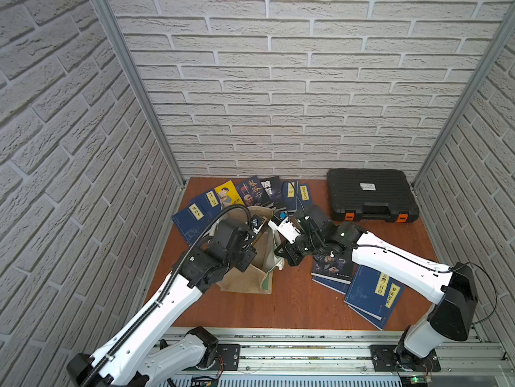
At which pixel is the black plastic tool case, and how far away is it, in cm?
(365, 194), 110.1 cm
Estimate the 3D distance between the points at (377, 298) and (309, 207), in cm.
48.4
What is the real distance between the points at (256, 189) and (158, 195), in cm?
42.4
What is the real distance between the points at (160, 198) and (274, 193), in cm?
50.4
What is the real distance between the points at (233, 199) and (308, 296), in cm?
53.5
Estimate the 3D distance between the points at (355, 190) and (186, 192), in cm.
80.4
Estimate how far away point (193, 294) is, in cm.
45.7
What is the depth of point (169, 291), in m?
0.451
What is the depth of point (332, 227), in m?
0.603
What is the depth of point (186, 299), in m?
0.454
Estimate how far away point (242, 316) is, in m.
0.837
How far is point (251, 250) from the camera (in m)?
0.646
